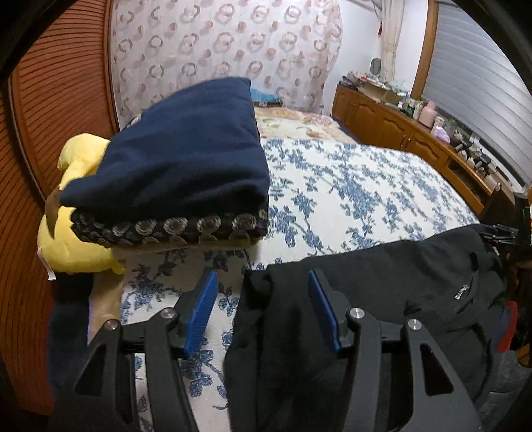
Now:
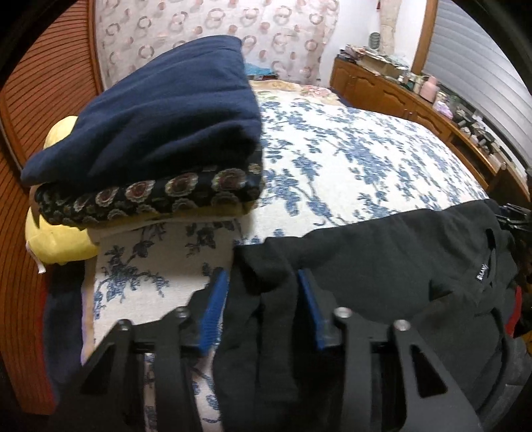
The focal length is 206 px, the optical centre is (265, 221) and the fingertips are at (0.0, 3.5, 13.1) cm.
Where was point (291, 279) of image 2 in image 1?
[290, 296]
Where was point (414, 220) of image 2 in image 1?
[394, 249]
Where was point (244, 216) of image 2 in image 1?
[251, 247]
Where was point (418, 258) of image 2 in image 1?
[396, 281]
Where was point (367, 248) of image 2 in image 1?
[352, 273]
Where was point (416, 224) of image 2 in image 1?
[396, 253]
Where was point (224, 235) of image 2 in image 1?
[235, 261]
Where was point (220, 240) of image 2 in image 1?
[232, 265]
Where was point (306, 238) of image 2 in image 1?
[303, 263]
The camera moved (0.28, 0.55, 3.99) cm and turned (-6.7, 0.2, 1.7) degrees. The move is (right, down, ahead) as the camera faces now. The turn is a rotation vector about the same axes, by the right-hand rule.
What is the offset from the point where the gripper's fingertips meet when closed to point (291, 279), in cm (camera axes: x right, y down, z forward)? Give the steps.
Match in image 1: (290, 296)
Lens distortion: too large to triangulate
Depth: about 11.3 cm
Right of the camera = (x - centre x) * depth / focal length = (291 - 265) * 11.3 / 206 = 1.4 cm
Down from the camera = (y - centre y) * depth / focal length = (279 - 221) * 11.3 / 206 = 3.2 cm
Offset = (right, down, depth) - fingertips = (1.4, 3.2, 11.3) - (0.0, 3.5, 13.1) = (1.4, -0.3, -1.8) cm
Is that point where the fingertips would close? yes
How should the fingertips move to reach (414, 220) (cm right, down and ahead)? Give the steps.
Match in image 1: (394, 249)
Lens distortion: too large to triangulate
Depth: about 16.4 cm
Right of the camera: about 14.8 cm
Down from the camera: about -0.2 cm
Offset = (right, down, depth) - fingertips = (14.8, -0.2, 16.4) - (0.0, 3.5, 13.1) = (14.8, -3.7, 3.3) cm
Is that point where the fingertips would close? no
